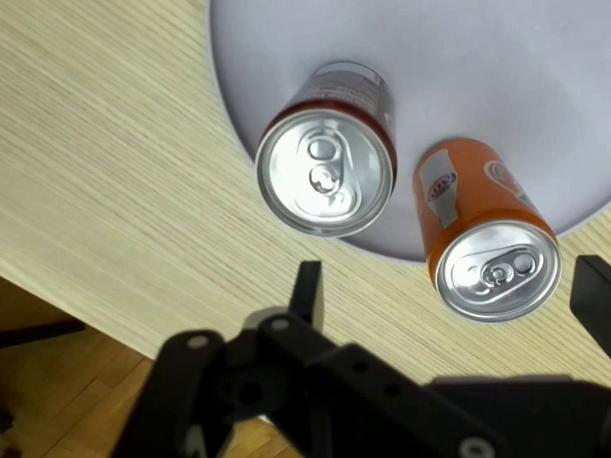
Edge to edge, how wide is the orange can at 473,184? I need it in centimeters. 5
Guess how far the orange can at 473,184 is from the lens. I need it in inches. 9
